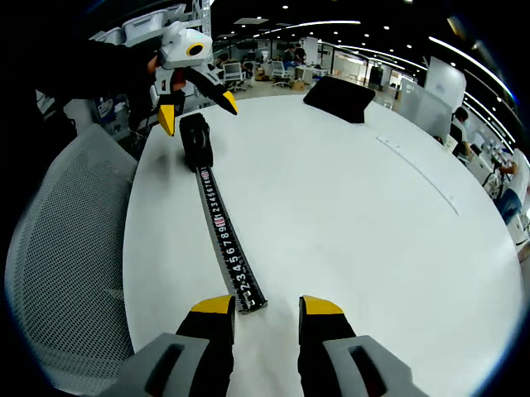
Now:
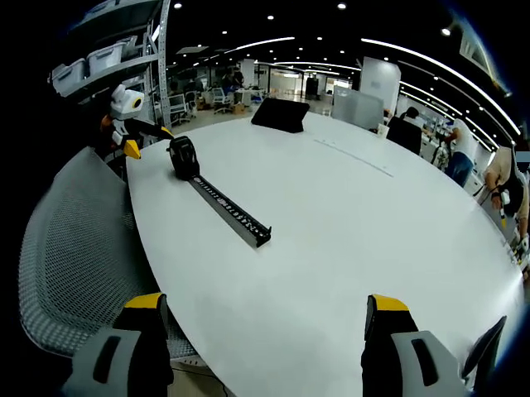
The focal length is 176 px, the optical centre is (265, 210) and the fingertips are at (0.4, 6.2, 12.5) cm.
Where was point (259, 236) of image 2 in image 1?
[250, 304]
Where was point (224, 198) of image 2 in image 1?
[224, 216]
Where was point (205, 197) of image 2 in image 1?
[205, 206]
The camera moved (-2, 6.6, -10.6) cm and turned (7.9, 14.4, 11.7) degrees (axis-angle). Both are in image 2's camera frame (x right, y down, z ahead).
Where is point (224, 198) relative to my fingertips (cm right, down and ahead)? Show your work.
Same point in image 1: (224, 216)
Lens distortion: small
Corrected for the turn = (224, 216) rotated by (-7.9, -14.4, -11.7) degrees = (177, 256)
Parallax in y = 256 - 198 = 58 px
Pixels from centre = 256 - 210 = 46 px
Depth = (focal length × move down - pixels from centre × move ahead) / parallax = (176 × 6.6 - 46 × (-10.6)) / 58 = (1161.6 - (-487.6)) / 58 = 1649.2 / 58 = 28.4 cm
Right of the camera ≈ -6.9 cm
Down from the camera ≈ -2.1 cm
Offset = (right, down, depth) - fingertips = (-6.9, -2.1, 28.4) - (0.4, 6.2, 12.5) = (-7.3, -8.3, 15.9) cm
Between the fingers? no
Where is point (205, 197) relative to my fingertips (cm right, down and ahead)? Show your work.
Same point in image 1: (205, 206)
Lens distortion: small
Corrected for the turn = (205, 206) rotated by (-7.9, -14.4, -11.7) degrees = (152, 250)
Parallax in x = 152 - 205 = -53 px
Pixels from centre = 152 - 265 = -113 px
Depth = (focal length × move right - pixels from centre × move ahead) / parallax = (176 × (-2) - (-113) × (-10.6)) / (-53) = (-352 - 1197.8) / (-53) = -1549.8 / (-53) = 29.2 cm
Right of the camera ≈ -10.4 cm
Down from the camera ≈ -2.4 cm
Offset = (right, down, depth) - fingertips = (-10.4, -2.4, 29.2) - (0.4, 6.2, 12.5) = (-10.8, -8.6, 16.7) cm
Between the fingers? no
